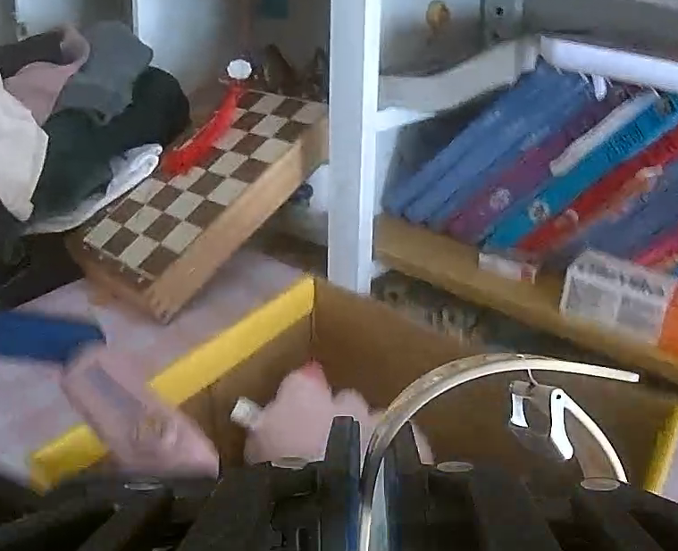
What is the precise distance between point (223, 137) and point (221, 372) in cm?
36.3

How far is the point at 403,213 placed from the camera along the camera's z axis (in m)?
0.67

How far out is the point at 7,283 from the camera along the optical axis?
1.926ft

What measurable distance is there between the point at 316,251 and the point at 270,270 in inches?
3.12

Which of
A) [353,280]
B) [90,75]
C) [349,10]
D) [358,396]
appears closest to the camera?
[358,396]

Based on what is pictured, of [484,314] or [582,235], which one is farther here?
[484,314]

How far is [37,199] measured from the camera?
61.1cm

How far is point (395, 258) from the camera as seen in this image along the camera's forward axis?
61.8 cm

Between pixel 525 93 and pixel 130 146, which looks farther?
pixel 130 146

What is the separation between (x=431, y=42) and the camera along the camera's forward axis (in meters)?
0.67

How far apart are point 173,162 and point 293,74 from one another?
25.0 centimetres

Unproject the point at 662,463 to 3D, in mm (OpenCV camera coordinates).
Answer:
(146, 85, 269)

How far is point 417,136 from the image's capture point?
0.64 m

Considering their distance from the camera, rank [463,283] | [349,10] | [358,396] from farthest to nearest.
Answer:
1. [463,283]
2. [349,10]
3. [358,396]

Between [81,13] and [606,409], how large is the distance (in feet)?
3.70

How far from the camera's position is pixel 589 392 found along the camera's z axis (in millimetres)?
328

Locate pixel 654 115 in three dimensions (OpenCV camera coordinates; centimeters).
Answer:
(24.8, -12.7, 47.6)

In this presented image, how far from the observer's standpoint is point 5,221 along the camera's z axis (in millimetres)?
596

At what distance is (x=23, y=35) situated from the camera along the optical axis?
41.02 inches

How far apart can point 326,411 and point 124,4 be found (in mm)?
1067

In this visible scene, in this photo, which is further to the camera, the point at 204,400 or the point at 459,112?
the point at 459,112

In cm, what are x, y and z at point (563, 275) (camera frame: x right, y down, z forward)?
(19.7, 0.0, 56.7)
